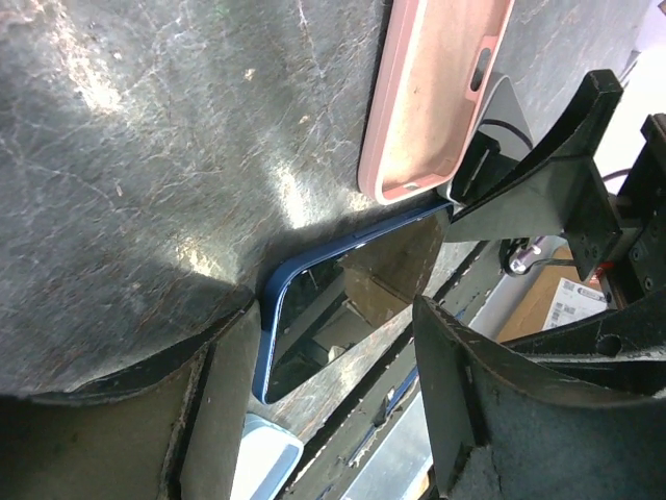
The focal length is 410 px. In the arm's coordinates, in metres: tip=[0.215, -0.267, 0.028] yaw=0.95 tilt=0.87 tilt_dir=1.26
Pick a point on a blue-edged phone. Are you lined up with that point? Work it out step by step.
Blue-edged phone: at (313, 325)
Spot straight below the gripper: (304, 284)
Offset right in the picture ≈ 0.005 m
Offset up in the picture ≈ -0.027 m
Picture right, in the arm's axes = (cos(yaw), sin(yaw)) = (cos(0.95), sin(0.95)) = (0.582, 0.813)
Picture up, in the arm's axes = (-sin(yaw), cos(yaw)) = (-0.813, 0.582)
Move = offset right × picture right + offset up × picture up = 0.005 × (0.582, 0.813) + (-0.027) × (-0.813, 0.582) = (0.025, -0.012) m
Goal = tip + move = (0.215, -0.267) + (0.025, -0.012) = (0.240, -0.279) m
Length of the move = √(0.025² + (-0.012)²) = 0.028 m
Lined up (within 0.02 m)? 0.028 ≥ 0.02, so no
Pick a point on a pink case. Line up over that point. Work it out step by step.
Pink case: at (424, 109)
Spot straight below the gripper: (304, 284)
Offset right in the picture ≈ 0.079 m
Offset up in the picture ≈ 0.047 m
Picture right, in the arm's axes = (cos(yaw), sin(yaw)) = (cos(0.95), sin(0.95)) = (0.582, 0.813)
Picture up, in the arm's axes = (-sin(yaw), cos(yaw)) = (-0.813, 0.582)
Move = offset right × picture right + offset up × picture up = 0.079 × (0.582, 0.813) + 0.047 × (-0.813, 0.582) = (0.008, 0.092) m
Goal = tip + move = (0.215, -0.267) + (0.008, 0.092) = (0.223, -0.175) m
Length of the move = √(0.008² + 0.092²) = 0.092 m
Lined up before moving (within 0.02 m)? 0.092 ≥ 0.02, so no
